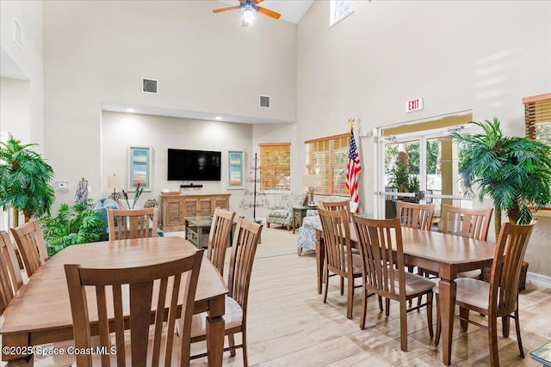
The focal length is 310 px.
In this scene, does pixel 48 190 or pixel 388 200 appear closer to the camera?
pixel 48 190

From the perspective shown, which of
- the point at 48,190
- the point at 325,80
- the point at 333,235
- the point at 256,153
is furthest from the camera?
the point at 256,153

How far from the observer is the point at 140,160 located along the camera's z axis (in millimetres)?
7566

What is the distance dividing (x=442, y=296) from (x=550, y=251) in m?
2.61

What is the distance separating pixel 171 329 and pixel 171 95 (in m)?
6.59

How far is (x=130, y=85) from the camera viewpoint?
6516 millimetres

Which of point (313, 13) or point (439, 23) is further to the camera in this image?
point (313, 13)

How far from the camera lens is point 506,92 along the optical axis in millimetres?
3982

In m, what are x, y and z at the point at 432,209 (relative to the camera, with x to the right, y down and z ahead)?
(1.71, 0.28, 3.33)

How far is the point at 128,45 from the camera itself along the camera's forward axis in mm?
6500

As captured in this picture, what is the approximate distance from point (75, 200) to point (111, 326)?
5856 mm

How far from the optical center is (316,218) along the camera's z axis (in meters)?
5.23

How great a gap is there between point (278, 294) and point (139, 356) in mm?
2479

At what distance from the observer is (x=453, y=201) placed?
481cm

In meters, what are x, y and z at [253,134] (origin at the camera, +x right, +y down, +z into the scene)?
(-0.65, -1.44, 8.98)

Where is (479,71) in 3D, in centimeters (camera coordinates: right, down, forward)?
(288, -158, 430)

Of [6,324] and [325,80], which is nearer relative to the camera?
[6,324]

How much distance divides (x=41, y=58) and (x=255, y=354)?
6.53 m

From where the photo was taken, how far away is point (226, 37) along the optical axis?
7520 millimetres

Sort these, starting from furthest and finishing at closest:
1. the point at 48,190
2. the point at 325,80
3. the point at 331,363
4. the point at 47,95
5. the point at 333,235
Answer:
1. the point at 325,80
2. the point at 47,95
3. the point at 48,190
4. the point at 333,235
5. the point at 331,363

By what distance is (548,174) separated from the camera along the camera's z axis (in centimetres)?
326

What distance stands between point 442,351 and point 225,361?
59.9 inches

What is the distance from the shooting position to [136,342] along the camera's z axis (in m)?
1.03
